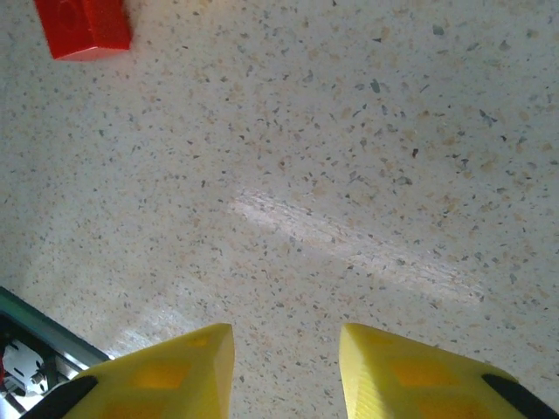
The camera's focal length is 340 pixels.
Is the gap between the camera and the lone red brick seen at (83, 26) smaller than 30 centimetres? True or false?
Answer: True
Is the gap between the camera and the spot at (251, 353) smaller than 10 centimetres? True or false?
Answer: False
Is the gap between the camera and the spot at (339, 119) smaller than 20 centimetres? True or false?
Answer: True
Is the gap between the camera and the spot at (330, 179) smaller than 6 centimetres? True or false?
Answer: False
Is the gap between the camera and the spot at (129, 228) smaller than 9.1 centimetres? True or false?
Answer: False
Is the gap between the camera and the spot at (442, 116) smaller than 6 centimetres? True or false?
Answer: False
